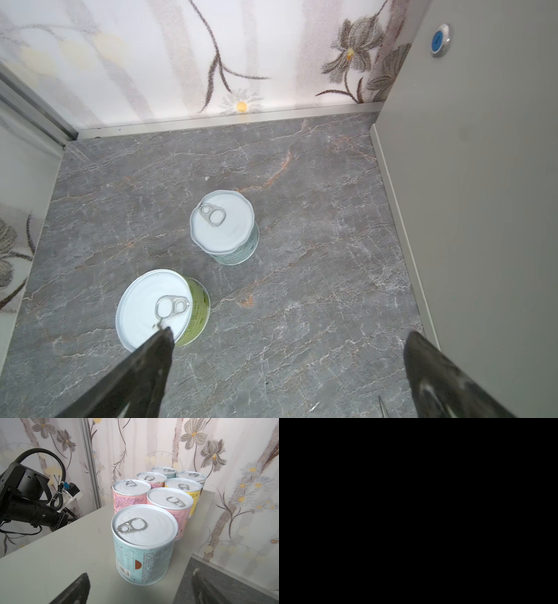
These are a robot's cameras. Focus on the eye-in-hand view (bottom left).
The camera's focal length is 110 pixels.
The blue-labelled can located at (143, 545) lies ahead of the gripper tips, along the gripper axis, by 0.021 metres.
